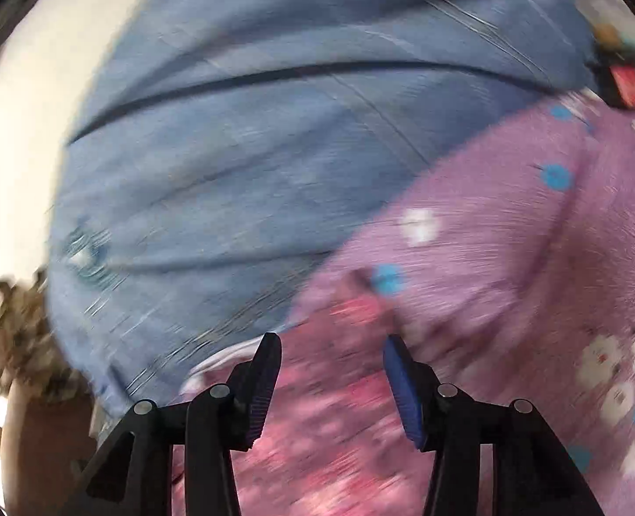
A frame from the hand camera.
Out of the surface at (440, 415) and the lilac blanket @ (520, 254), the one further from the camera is the lilac blanket @ (520, 254).
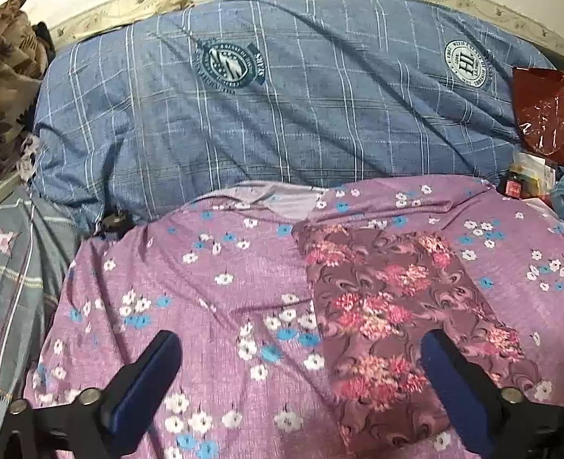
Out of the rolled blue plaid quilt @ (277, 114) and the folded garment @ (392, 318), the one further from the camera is the rolled blue plaid quilt.
